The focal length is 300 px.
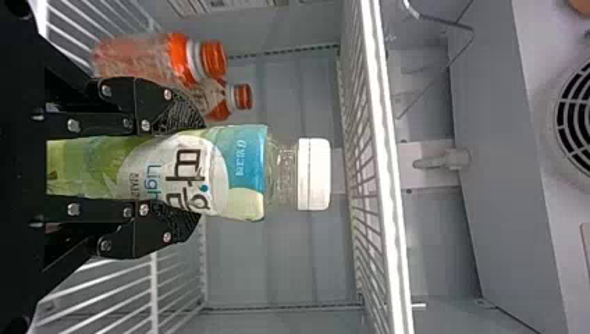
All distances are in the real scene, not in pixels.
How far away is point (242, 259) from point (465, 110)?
0.469m

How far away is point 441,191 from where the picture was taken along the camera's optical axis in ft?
1.772

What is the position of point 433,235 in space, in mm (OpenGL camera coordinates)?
(238, -125, -536)

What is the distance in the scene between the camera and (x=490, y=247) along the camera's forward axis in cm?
45.4

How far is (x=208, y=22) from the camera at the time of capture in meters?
0.469

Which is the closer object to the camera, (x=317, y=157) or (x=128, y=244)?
(x=128, y=244)

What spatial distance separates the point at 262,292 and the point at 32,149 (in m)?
0.535

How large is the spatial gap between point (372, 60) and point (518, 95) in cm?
25.5

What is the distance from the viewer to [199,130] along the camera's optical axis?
0.162 m

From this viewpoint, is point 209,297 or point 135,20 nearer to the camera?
point 135,20

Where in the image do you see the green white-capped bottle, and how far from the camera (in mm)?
[89,167], 149 mm

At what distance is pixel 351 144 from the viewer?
0.494 metres

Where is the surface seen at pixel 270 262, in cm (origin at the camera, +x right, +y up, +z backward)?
(-5.4, -18.1, -56.5)

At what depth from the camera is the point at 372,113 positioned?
8.65 inches

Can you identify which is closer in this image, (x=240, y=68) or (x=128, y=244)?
(x=128, y=244)

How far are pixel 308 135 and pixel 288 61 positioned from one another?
15.2 cm

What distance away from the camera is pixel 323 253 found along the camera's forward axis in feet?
1.835

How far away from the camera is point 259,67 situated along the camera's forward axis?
596mm
